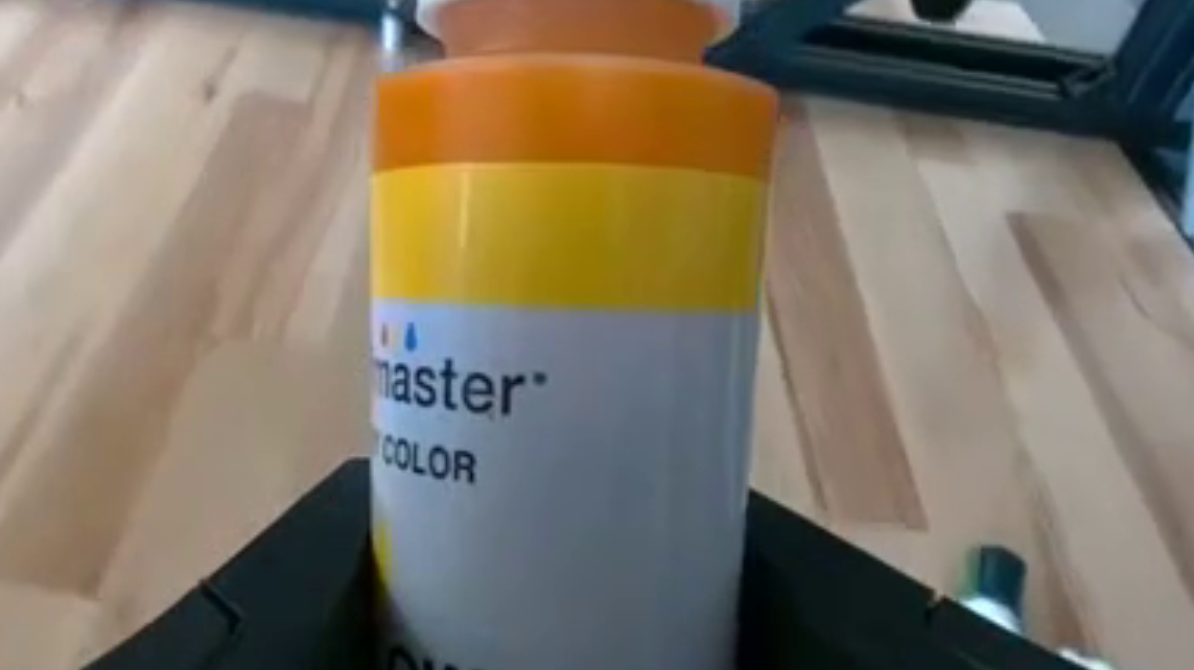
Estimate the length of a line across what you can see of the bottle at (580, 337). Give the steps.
Actual span ≈ 3.1 cm
Opposite edges: (373, 330), (752, 343)
Apparent span = √((752 - 373)² + (343 - 330)²) = 379 px
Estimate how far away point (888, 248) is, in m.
0.477
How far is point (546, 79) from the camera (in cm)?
7.4
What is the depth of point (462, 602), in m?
0.079
